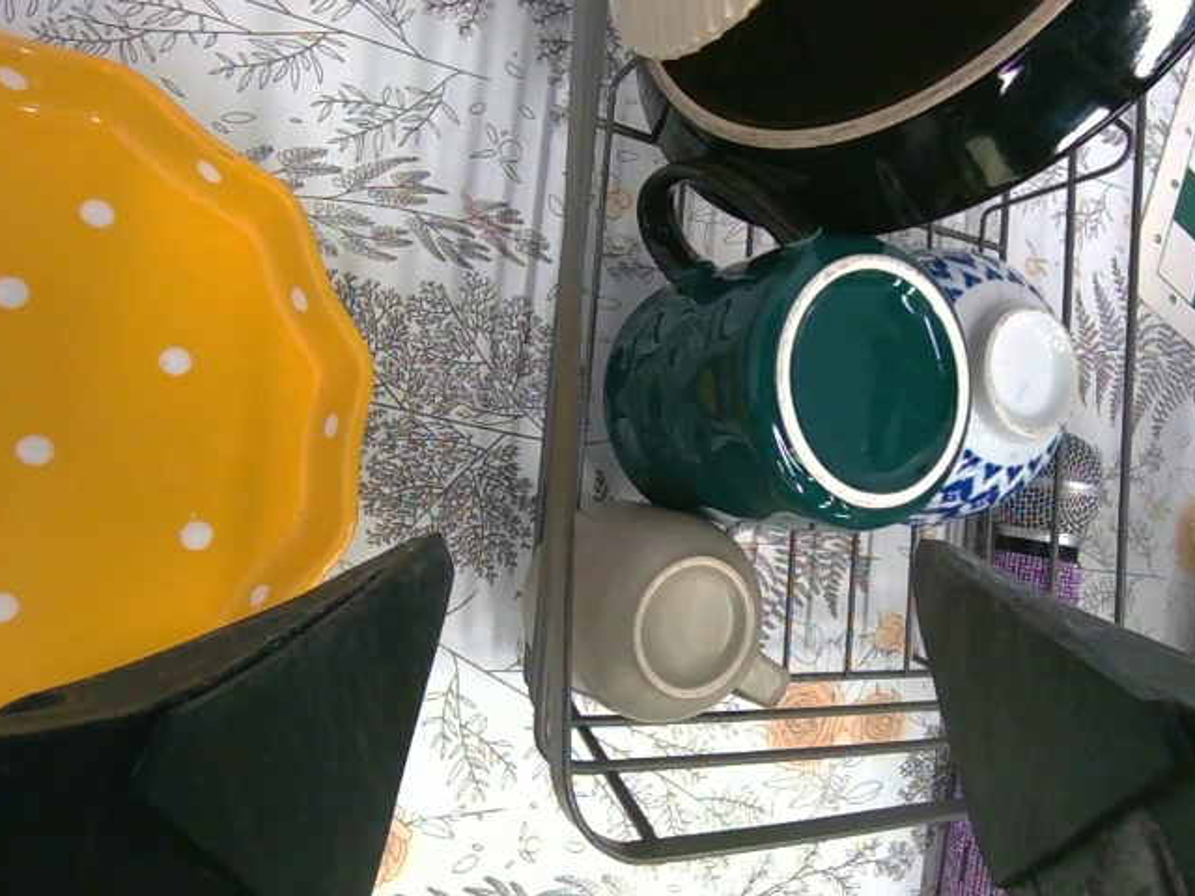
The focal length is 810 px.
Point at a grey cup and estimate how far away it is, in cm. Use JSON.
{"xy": [665, 616], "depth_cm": 22.2}
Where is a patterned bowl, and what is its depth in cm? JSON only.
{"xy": [1011, 374], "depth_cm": 28.5}
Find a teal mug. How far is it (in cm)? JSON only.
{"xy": [768, 383], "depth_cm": 20.2}
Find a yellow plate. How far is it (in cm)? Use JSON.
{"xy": [96, 355], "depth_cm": 21.9}
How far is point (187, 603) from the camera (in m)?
0.229
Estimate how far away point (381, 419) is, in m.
0.263
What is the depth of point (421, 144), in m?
0.270
